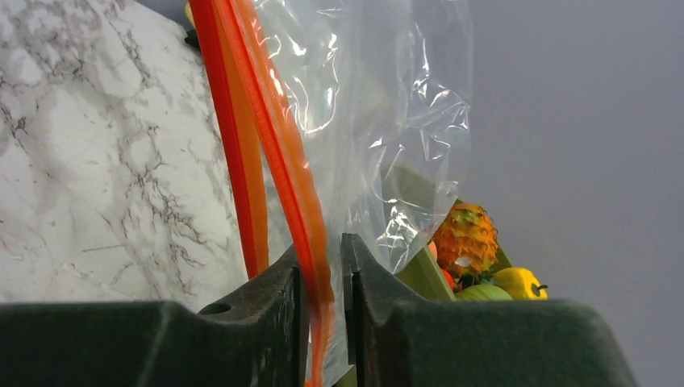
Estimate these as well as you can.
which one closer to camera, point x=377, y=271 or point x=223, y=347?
point x=223, y=347
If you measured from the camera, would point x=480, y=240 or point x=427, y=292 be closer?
point x=427, y=292
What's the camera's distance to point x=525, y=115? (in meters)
0.655 m
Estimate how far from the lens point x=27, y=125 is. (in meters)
0.273 m
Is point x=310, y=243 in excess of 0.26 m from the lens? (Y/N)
N
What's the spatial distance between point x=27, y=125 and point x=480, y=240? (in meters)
0.490 m
